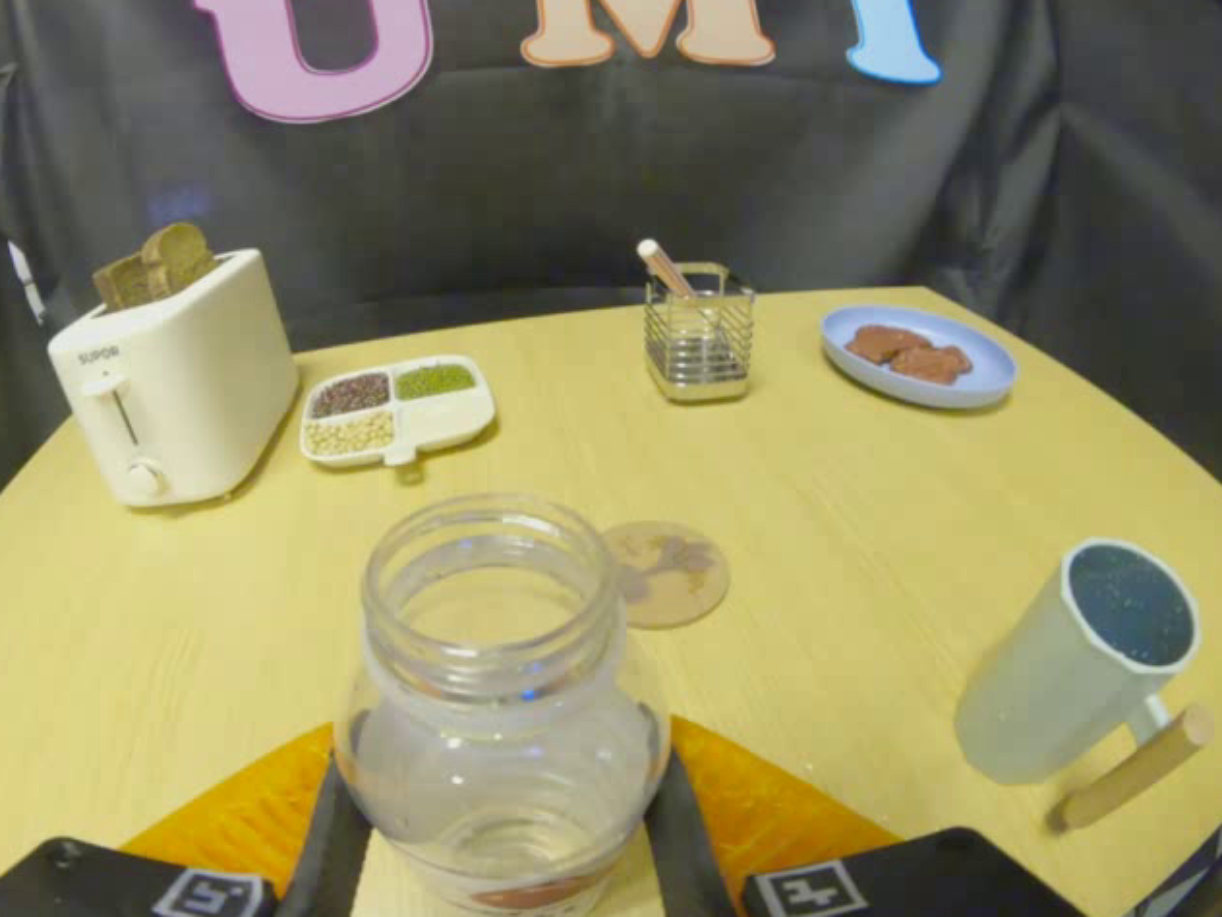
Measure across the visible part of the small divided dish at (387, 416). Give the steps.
Real size ≈ 15.5 cm
Opposite edges: (299, 432), (491, 395)
Size in pixels = √((491 − 299)² + (432 − 395)²) = 196 px
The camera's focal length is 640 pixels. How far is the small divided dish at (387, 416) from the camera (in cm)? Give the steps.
Distance from the camera = focal length × real size ÷ size in pixels = 640 × 15.5 ÷ 196 = 50.6 cm
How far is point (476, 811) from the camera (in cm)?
9.3
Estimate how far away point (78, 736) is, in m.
0.263
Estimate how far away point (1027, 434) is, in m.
0.419
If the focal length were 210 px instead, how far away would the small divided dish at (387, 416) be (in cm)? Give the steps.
Distance from the camera = focal length × real size ÷ size in pixels = 210 × 15.5 ÷ 196 = 16.6 cm
